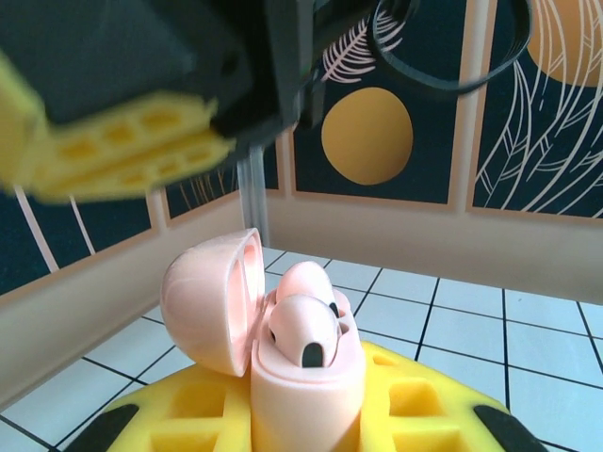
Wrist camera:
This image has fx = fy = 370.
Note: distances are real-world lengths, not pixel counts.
Going straight from the spot at pixel column 233, row 307 to the spot at pixel column 172, row 82 covers 2.1 inches.
Comparing the spot at pixel column 319, row 174 and the spot at pixel column 602, row 132, the more distant object is the spot at pixel column 319, row 174.
In camera coordinates, the spot at pixel column 329, row 145 has a depth of 29.1 inches.
The camera is separated from the spot at pixel column 172, row 82 by 3.3 inches.
The spot at pixel column 171, row 394 lies at roughly 2.5 inches from the camera.
Relative to the camera, the spot at pixel column 471, row 313 is deeper than the spot at pixel column 233, row 307 by 18.8 inches.
